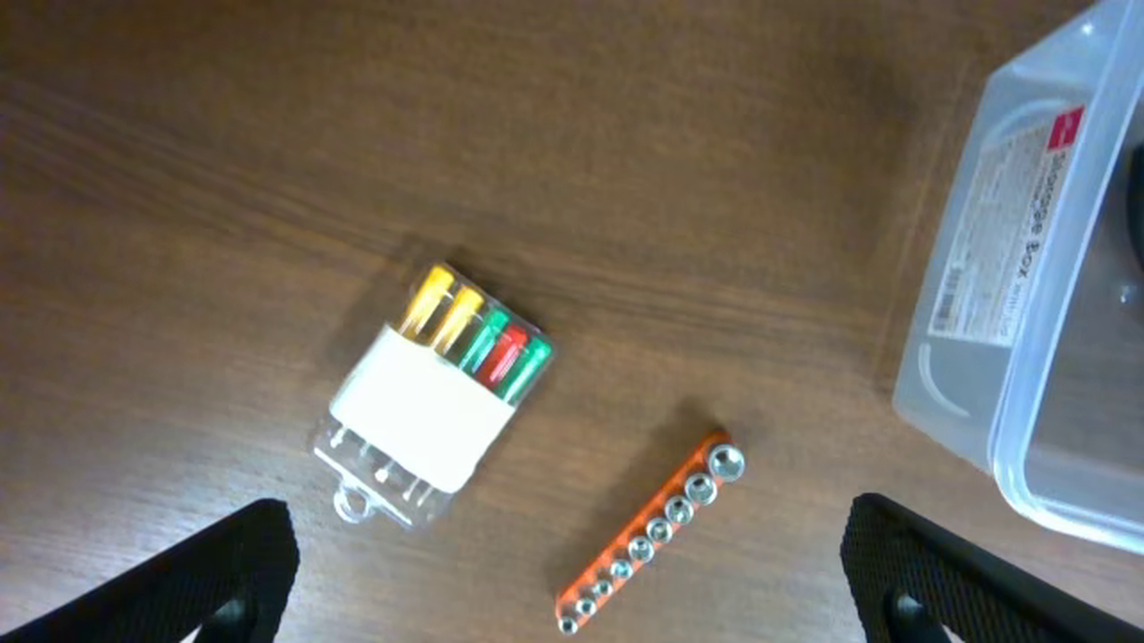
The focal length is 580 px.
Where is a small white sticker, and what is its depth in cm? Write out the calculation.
Location: (1023, 161)
Edge pixels: (969, 340), (1033, 128)
Size in the image = √((1033 − 969)² + (340 − 128)²) = 221 px
Physical size ≈ 7.7 cm
Depth = focal length × physical size / size in the image = 580 × 7.7 / 221 = 20.2 cm
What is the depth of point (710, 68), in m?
0.27
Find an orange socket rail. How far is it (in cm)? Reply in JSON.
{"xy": [712, 467], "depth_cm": 26.0}
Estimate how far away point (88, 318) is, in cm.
29.8
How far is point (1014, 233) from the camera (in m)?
0.20
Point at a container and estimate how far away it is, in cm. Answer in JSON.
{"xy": [1019, 390], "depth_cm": 17.2}
